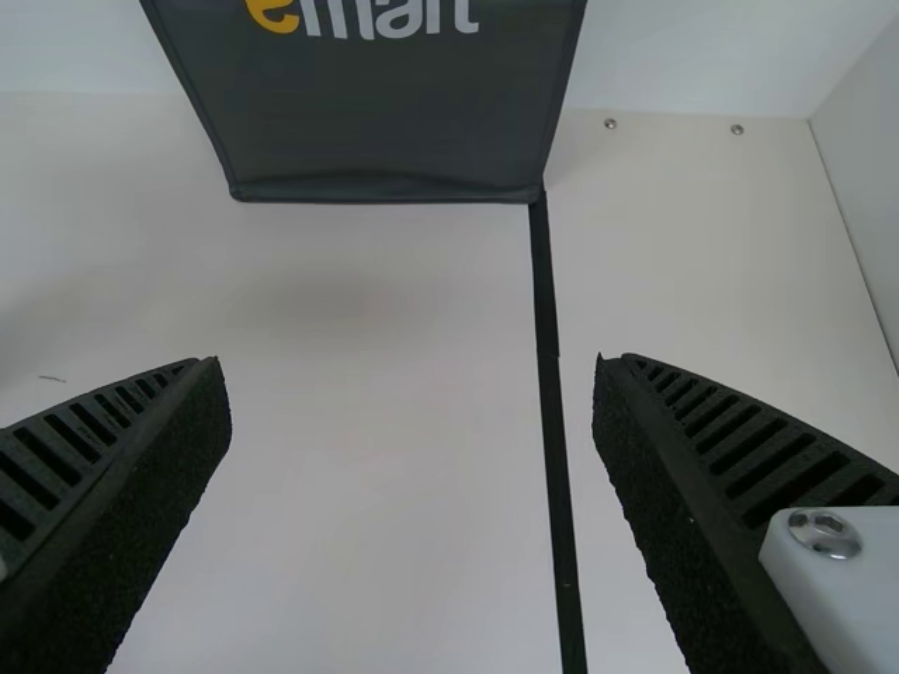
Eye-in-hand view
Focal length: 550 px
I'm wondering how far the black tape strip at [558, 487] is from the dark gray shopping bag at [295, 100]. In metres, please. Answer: 0.358 metres
